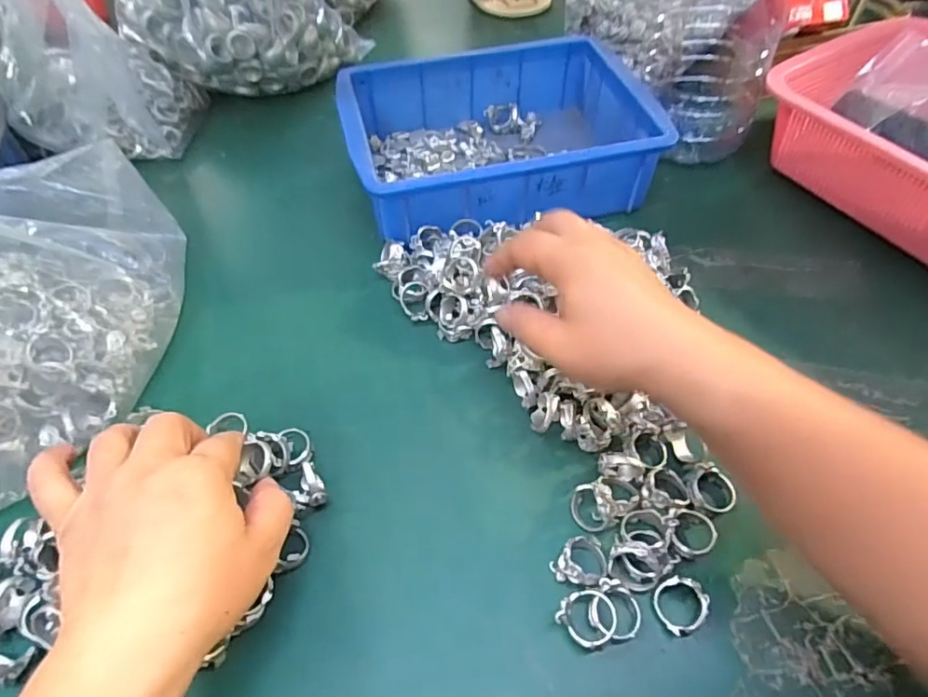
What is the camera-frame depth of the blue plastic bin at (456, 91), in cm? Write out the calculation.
Edge pixels: (350, 158), (668, 114)
Actual size across the line of sight: about 27.5 cm
Apparent size = sqrt((668 - 350)^2 + (158 - 114)^2) = 321 px
Focal length: about 560 px
Distance = focal length * actual size / apparent size = 560 * 27.5 / 321 = 48.0 cm
